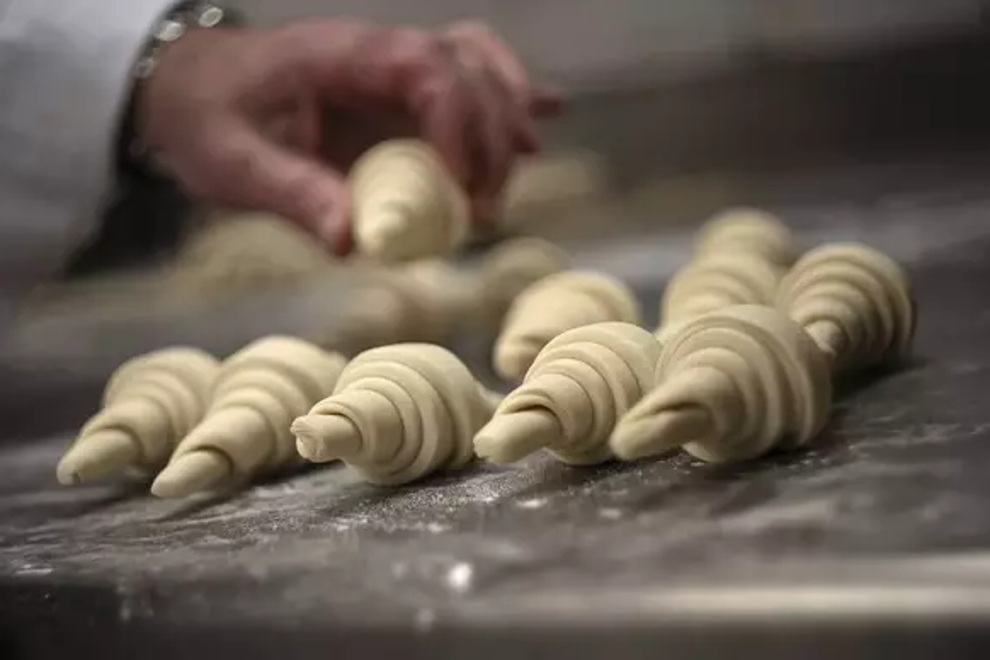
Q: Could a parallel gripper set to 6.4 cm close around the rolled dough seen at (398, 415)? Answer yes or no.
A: Yes
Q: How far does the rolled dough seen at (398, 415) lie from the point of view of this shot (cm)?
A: About 67.9 cm
